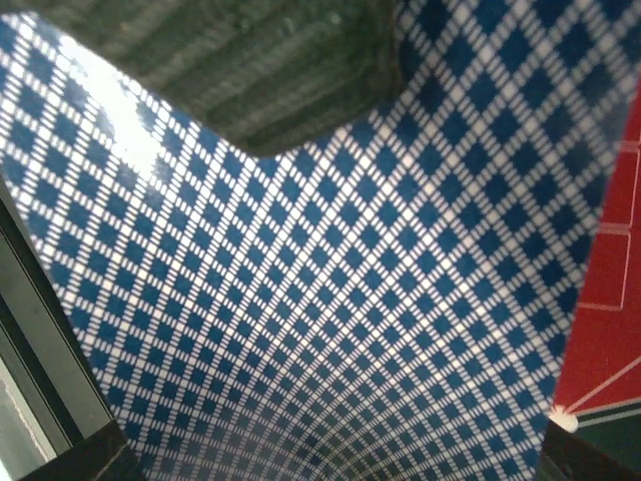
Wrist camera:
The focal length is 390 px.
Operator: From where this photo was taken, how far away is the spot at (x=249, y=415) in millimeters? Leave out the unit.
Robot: 61
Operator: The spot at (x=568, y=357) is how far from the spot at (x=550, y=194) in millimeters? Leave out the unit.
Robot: 171
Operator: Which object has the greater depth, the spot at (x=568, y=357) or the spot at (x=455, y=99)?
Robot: spot at (x=568, y=357)
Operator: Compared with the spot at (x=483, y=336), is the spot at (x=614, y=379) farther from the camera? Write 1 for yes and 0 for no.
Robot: 1
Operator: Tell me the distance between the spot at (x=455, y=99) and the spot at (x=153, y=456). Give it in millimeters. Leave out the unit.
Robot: 66
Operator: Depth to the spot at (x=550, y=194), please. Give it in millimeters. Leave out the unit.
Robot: 45
